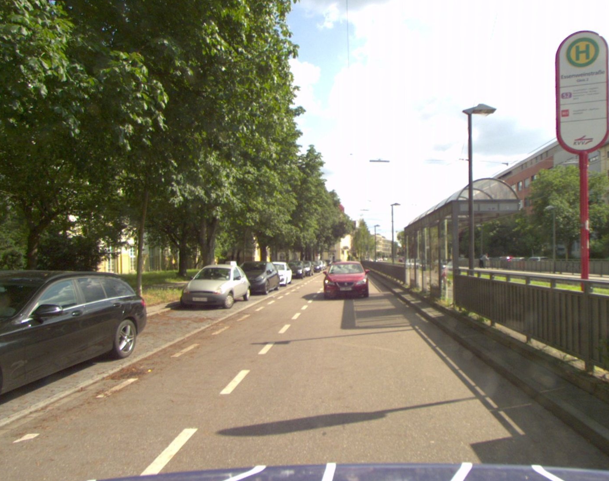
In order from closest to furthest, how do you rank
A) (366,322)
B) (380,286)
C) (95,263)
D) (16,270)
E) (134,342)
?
(134,342) < (366,322) < (380,286) < (16,270) < (95,263)

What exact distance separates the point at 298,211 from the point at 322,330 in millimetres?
28663

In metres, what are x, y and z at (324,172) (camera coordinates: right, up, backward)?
(2.10, 6.45, -39.37)

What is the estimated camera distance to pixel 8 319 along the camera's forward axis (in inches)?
236

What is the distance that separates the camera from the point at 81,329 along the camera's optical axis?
5.76 meters

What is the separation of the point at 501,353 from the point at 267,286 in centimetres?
1367

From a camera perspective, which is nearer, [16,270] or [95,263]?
[16,270]

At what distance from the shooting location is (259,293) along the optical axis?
1796cm

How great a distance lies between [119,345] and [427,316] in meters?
6.98

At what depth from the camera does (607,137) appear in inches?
167

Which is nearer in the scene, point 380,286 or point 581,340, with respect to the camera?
point 581,340

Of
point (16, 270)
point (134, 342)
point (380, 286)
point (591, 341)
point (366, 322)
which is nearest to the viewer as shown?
point (591, 341)

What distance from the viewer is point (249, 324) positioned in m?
10.9

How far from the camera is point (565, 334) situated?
14.3ft

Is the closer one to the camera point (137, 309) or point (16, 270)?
point (137, 309)

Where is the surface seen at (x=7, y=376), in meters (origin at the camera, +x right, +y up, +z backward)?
(-3.17, -1.47, -4.45)

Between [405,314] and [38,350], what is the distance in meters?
8.79

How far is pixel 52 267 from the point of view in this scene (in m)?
28.4

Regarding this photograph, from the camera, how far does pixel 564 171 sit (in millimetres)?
47951

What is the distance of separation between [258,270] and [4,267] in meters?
17.5

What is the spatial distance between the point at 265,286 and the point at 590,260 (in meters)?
14.9

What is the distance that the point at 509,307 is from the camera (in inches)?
234

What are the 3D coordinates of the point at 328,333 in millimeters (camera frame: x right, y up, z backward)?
(558, -2114, -8979)
